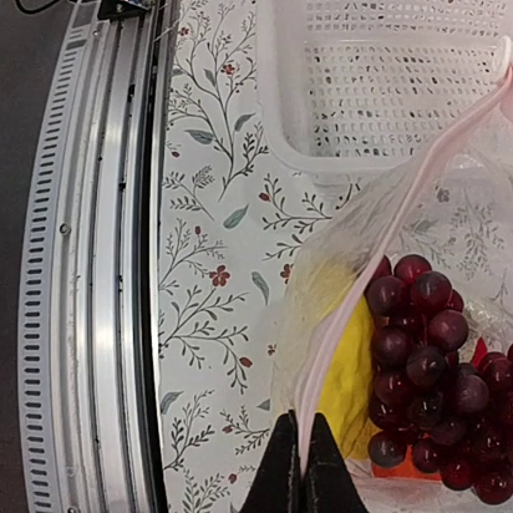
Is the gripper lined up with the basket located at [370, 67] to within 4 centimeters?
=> No.
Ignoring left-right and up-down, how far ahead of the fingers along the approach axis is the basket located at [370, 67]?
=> About 42.9 centimeters.
